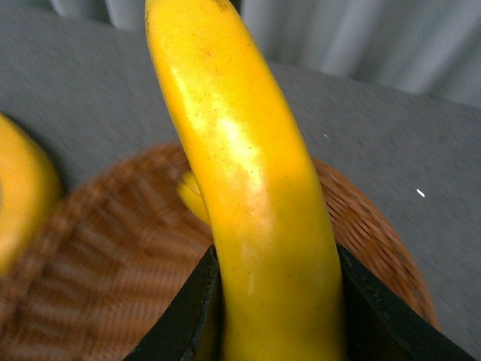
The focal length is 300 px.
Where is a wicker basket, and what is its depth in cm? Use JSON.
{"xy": [114, 253], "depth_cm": 21.9}
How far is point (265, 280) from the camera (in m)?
0.07
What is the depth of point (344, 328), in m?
0.08
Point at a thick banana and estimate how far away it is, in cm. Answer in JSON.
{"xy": [239, 134], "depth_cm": 7.9}
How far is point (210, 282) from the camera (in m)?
0.08
